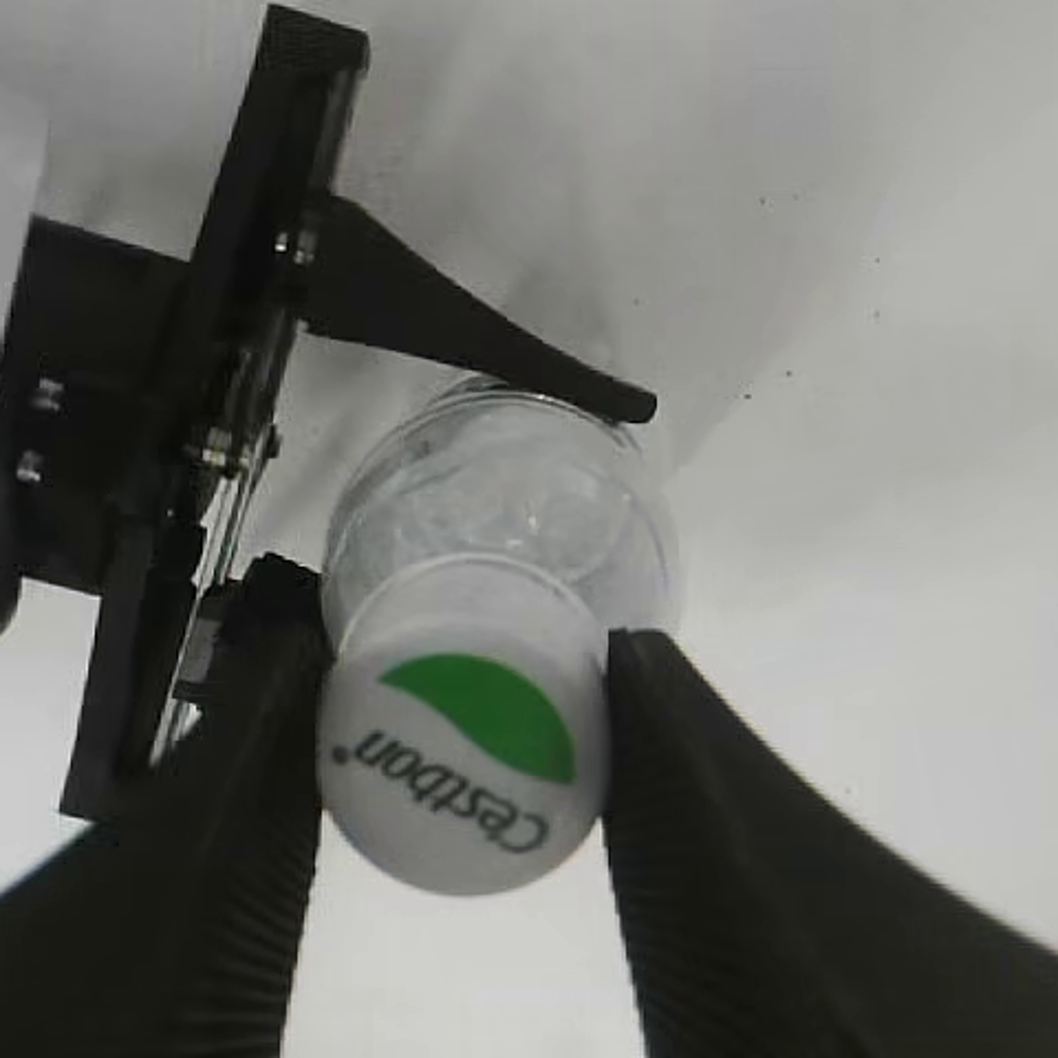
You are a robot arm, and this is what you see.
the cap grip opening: 2.9 cm
